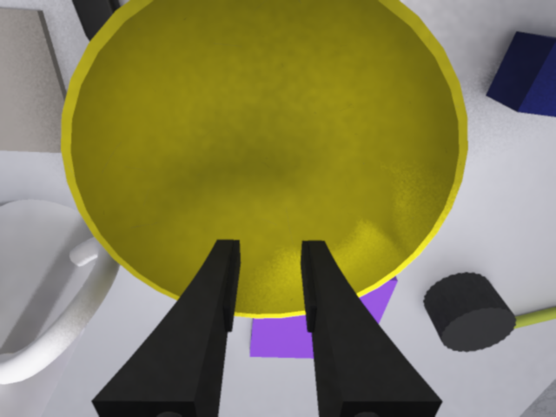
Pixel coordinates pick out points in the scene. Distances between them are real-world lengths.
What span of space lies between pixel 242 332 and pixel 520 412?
12.69 inches

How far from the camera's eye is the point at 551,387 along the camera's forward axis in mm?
1912

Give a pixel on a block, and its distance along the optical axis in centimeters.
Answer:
[527,76], 13.4 centimeters

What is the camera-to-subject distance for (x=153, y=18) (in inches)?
3.89

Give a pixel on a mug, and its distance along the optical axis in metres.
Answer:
[41,294], 0.146 metres

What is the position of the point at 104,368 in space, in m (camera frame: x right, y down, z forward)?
(-0.144, 0.133, 0.276)

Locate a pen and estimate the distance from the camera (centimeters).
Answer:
(535, 317), 24.9 centimeters

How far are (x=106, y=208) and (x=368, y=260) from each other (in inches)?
4.61

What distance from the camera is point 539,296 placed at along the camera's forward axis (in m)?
0.24

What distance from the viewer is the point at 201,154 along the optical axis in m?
0.16

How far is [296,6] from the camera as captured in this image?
0.362ft

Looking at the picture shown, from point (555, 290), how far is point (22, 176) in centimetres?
34.9

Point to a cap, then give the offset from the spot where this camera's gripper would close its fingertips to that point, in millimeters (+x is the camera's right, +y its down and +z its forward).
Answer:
[468,312], offset (120, 47, 73)

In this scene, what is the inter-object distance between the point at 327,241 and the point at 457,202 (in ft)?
0.27

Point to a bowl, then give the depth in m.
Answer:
[264, 141], 0.162 m

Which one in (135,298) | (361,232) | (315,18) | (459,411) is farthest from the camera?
(459,411)

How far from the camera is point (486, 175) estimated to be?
0.18 meters

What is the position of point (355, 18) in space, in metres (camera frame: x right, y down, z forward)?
(0.025, -0.062, 0.108)

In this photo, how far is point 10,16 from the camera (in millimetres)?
129

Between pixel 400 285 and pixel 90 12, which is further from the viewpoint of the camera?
pixel 400 285

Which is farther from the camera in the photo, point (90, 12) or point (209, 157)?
point (209, 157)

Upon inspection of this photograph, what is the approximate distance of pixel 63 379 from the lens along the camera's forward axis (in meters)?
0.28
